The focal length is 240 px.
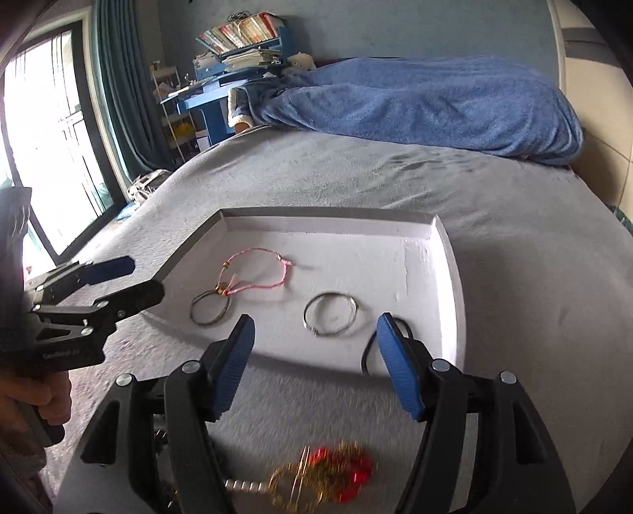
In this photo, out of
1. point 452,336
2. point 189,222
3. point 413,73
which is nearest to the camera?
point 452,336

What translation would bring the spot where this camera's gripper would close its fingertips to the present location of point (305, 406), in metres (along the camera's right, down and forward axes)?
(-0.007, 0.069, 0.023)

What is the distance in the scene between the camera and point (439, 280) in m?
0.216

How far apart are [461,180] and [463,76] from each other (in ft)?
2.012

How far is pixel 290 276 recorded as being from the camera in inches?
10.06

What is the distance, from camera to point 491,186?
0.378 m

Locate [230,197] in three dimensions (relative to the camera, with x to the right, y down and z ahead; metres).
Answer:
(-0.160, -0.120, 0.444)

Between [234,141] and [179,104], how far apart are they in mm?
1057

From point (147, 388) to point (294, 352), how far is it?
0.135 metres

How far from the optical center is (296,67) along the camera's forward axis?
1185 mm

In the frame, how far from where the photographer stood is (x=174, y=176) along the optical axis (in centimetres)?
56.7

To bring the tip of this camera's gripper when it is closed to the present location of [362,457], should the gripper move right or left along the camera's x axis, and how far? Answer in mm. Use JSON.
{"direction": "right", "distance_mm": 30}

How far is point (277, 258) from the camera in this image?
0.281m

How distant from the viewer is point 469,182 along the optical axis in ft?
1.293

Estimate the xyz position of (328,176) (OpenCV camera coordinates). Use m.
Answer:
(0.030, -0.160, 0.453)

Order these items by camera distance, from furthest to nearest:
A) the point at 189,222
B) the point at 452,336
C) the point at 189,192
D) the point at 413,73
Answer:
1. the point at 413,73
2. the point at 189,192
3. the point at 189,222
4. the point at 452,336

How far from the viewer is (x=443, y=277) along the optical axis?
0.679ft

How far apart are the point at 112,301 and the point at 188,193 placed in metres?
0.456

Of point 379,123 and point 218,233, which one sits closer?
point 218,233

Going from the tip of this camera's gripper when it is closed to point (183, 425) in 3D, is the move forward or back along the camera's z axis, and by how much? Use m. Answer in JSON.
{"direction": "back", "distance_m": 0.082}

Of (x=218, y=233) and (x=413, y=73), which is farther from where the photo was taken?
(x=413, y=73)

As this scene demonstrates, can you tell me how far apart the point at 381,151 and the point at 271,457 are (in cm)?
63.7

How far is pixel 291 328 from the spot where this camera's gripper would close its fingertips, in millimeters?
83

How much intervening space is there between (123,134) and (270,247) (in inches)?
74.38

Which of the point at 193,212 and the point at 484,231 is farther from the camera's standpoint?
the point at 193,212

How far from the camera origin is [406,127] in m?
0.668

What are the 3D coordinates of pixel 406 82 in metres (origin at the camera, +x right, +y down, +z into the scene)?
(0.357, -0.679, 0.701)
